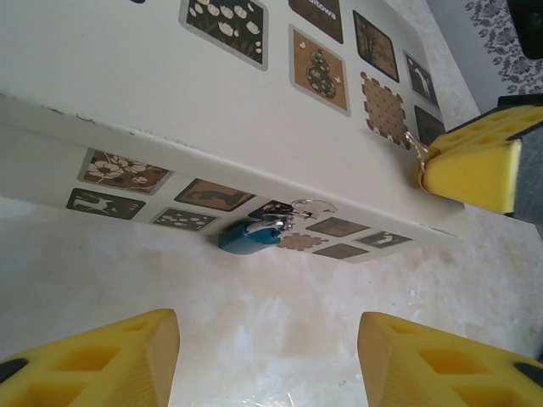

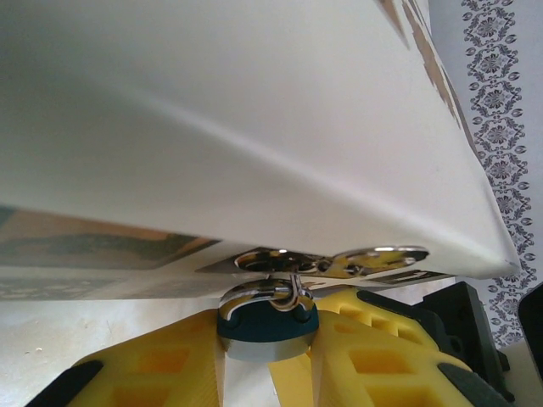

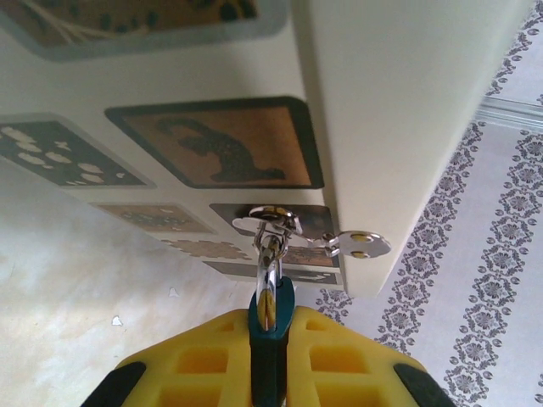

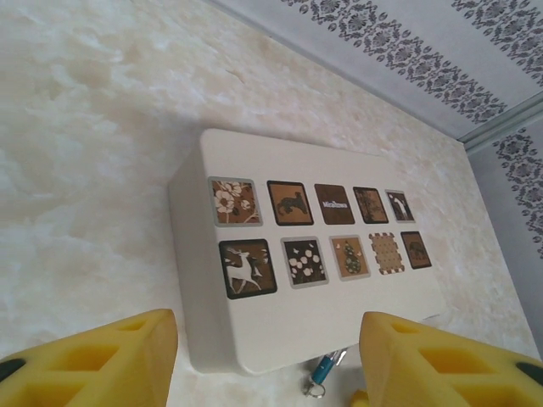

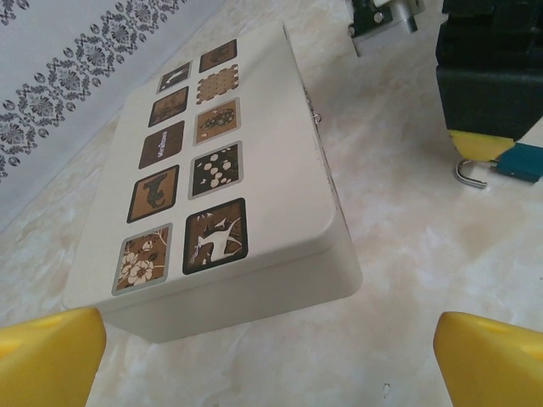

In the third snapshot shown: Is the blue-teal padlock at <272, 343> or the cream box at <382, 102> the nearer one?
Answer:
The cream box
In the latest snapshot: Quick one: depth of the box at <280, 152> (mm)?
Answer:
200 mm
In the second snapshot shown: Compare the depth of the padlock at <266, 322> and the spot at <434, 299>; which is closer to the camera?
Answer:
The padlock at <266, 322>
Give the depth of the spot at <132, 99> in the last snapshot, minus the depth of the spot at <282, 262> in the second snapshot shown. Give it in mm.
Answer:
260 mm
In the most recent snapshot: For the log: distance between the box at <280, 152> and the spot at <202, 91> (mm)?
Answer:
123 mm
